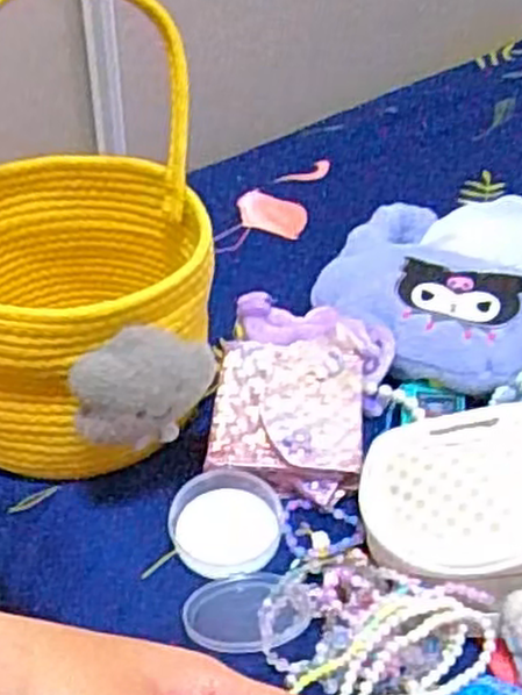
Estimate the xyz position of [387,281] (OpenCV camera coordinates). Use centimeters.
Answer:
(11.1, -5.6, 77.1)

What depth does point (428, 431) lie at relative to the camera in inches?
24.56

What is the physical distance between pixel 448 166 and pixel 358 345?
1.418 feet

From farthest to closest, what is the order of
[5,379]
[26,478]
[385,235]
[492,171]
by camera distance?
[492,171]
[385,235]
[26,478]
[5,379]

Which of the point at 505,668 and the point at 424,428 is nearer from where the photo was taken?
the point at 505,668

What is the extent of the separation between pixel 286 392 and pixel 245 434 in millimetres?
48

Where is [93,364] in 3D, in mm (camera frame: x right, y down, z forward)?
(-111, 12, 589)

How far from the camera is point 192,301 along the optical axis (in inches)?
25.46

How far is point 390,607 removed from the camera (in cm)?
55.1

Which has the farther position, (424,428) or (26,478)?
(26,478)

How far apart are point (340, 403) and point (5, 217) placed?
1.077 ft

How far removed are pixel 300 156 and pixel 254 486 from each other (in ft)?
1.717

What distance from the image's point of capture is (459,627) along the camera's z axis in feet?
1.835

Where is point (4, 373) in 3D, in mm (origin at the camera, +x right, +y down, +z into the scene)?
(-180, 19, 623)

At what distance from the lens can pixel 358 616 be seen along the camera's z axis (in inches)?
21.85

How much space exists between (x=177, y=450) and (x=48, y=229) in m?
0.233

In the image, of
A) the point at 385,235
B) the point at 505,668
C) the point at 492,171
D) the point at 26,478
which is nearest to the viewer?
the point at 505,668

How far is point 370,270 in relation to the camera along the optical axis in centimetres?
79.4

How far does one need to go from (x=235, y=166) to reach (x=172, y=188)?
386mm

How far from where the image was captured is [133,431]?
603mm

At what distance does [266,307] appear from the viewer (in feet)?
2.439

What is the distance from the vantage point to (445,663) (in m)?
0.551

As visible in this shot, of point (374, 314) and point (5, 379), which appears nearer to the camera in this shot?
point (5, 379)
